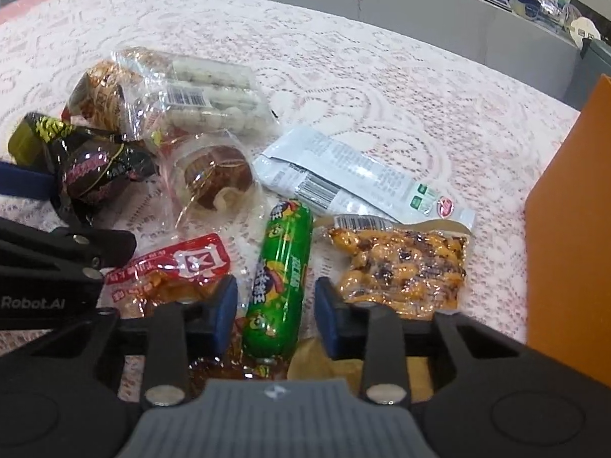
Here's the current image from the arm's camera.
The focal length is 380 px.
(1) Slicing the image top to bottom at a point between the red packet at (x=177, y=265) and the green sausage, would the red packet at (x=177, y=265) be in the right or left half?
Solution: Left
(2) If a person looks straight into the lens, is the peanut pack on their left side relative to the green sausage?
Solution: Yes
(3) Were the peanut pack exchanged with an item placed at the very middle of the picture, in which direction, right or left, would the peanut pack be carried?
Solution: Left
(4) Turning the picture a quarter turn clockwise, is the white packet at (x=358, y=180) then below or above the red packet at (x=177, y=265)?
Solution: Below
